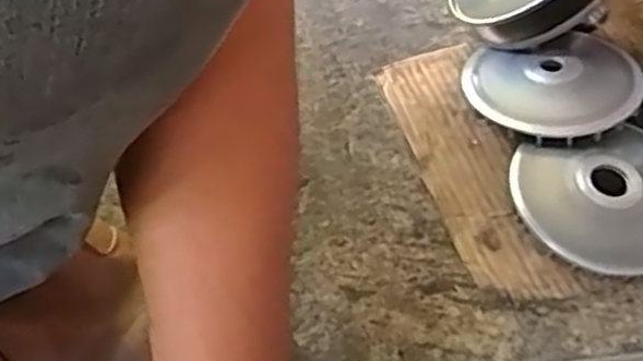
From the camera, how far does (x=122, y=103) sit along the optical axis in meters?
0.194

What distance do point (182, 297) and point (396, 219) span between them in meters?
0.240

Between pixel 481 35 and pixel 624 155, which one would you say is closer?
pixel 624 155

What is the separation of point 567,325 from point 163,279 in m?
0.272

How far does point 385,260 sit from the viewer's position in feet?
1.680

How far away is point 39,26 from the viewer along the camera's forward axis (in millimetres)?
133

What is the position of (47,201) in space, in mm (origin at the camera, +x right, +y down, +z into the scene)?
(-88, 6, 251)

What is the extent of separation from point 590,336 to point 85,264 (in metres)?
0.290

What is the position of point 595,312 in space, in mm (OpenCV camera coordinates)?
(159, 75, 494)

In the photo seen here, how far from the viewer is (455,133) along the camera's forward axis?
56.2 cm

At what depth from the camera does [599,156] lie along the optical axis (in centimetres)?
51.7

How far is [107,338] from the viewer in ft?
1.356

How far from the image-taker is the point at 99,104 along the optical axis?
0.186 m

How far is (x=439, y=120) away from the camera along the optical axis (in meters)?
0.569

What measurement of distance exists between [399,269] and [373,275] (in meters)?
0.016

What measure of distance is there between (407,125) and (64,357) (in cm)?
27.9

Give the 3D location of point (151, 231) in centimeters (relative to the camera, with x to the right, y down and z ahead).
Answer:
(-6.8, 2.0, 31.6)

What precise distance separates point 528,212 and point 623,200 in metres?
0.056

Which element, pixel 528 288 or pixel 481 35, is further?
pixel 481 35

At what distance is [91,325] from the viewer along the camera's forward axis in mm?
414
